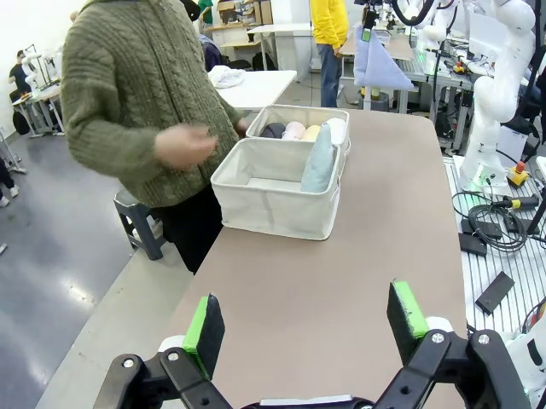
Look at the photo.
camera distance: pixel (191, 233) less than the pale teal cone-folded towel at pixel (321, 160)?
Nope
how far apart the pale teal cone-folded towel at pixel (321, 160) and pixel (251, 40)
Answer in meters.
3.970
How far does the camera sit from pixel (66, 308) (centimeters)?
153.0
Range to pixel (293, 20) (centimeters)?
363.2
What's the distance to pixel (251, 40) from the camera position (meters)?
3.910
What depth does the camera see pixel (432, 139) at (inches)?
44.3
